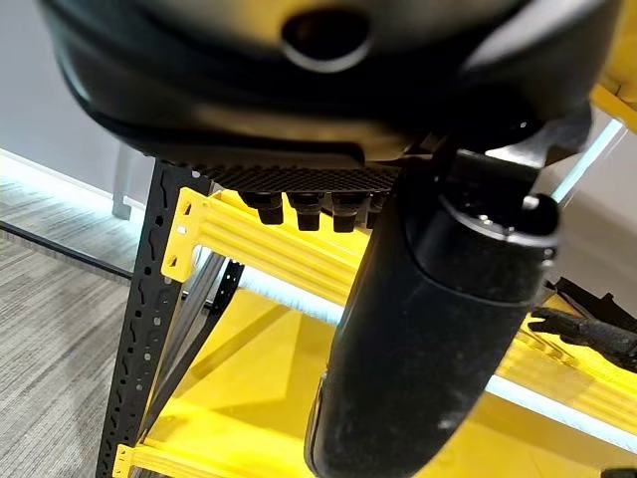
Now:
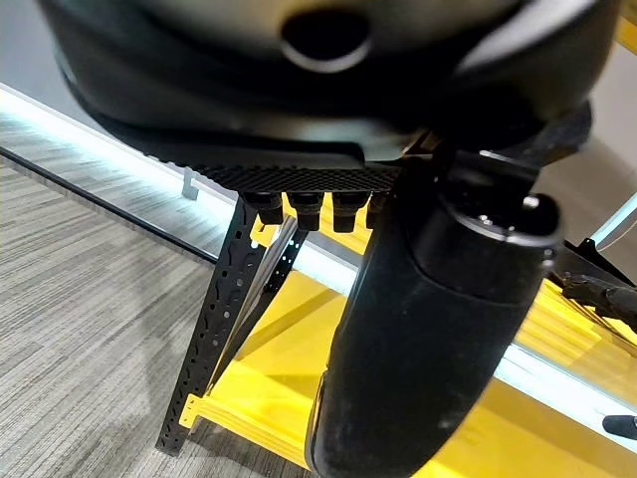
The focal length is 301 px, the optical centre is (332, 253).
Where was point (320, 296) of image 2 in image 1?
[268, 314]
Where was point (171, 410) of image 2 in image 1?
[102, 463]
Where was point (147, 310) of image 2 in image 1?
[74, 348]
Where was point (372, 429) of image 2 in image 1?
on the gripper
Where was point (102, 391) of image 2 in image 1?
[24, 448]
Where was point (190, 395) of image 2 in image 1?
[120, 446]
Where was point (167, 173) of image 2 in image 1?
[95, 193]
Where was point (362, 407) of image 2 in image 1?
on the gripper
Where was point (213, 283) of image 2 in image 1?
[135, 319]
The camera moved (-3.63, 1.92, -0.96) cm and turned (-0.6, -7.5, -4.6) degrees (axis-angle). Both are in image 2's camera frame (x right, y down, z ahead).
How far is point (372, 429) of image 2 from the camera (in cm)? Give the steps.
Match in image 1: it moves with the camera, so can't triangulate
Depth by eye ≈ 7.8 cm
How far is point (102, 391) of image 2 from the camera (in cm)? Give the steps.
Match in image 1: (24, 448)
Lens distortion: too large to triangulate
Depth by eye ≈ 55.0 cm
